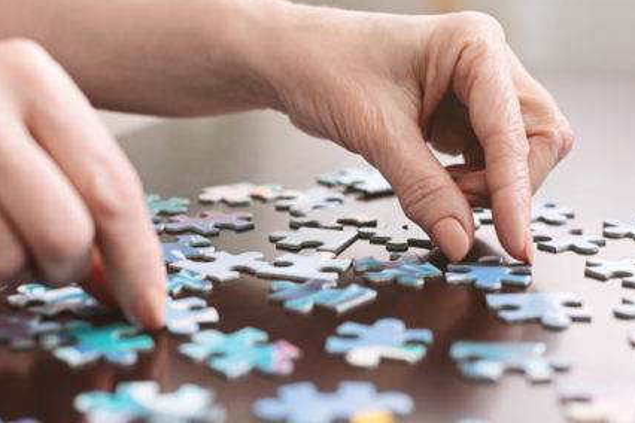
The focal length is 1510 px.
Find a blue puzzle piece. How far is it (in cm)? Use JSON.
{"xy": [506, 361], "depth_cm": 33.6}
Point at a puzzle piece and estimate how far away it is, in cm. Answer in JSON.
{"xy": [242, 352], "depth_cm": 33.7}
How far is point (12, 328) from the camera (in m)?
0.350
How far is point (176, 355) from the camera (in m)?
0.337
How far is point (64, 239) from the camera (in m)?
0.324
